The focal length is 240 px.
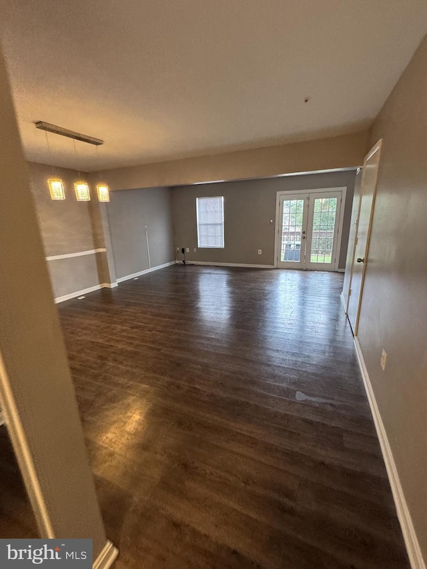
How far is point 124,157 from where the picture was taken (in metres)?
3.94

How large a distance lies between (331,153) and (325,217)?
3.17 m

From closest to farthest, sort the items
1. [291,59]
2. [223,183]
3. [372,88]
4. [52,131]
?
[291,59] → [372,88] → [52,131] → [223,183]

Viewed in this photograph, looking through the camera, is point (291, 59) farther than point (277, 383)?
No

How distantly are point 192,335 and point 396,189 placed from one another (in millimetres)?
2601

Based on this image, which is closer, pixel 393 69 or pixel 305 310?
pixel 393 69

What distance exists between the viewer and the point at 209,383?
7.58 ft

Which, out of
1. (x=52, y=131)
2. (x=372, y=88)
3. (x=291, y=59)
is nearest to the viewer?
(x=291, y=59)

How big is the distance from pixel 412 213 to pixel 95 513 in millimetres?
2248

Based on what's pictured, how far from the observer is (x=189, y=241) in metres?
7.90

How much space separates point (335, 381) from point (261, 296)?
2.47m

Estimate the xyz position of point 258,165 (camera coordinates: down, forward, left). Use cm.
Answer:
(-180, 364, -68)

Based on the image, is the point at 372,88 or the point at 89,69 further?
the point at 372,88

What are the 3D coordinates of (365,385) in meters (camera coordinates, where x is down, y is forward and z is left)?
(0.91, 2.18, -1.37)

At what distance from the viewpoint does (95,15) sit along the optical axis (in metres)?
1.21

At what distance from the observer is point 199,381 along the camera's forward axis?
235 centimetres

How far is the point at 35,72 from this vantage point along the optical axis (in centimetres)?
164

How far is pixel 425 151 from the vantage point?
4.34 ft

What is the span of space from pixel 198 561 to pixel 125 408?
1.18 metres

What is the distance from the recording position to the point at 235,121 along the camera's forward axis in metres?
2.59

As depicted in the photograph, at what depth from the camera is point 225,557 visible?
3.67 feet

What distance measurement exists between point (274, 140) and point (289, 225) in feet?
11.6

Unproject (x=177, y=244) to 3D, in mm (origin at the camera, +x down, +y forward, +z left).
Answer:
(-1343, 8094, 1198)
